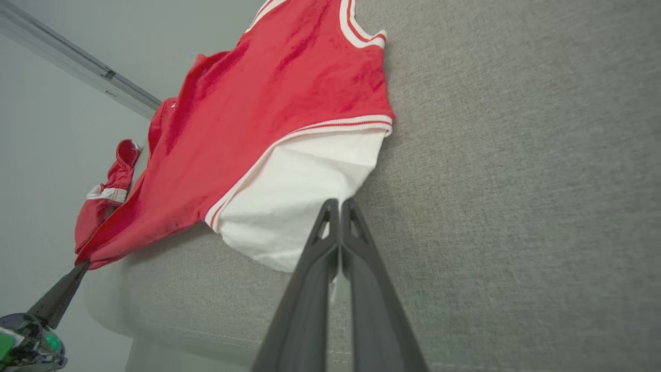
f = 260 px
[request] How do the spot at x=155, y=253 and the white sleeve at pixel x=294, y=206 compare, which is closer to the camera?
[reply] white sleeve at pixel x=294, y=206
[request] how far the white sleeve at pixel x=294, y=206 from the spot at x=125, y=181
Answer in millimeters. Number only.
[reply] 523
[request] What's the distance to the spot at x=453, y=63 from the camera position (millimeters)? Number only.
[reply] 159
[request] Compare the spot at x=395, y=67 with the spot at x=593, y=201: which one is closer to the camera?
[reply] spot at x=593, y=201
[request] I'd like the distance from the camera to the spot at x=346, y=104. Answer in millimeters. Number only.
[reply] 183
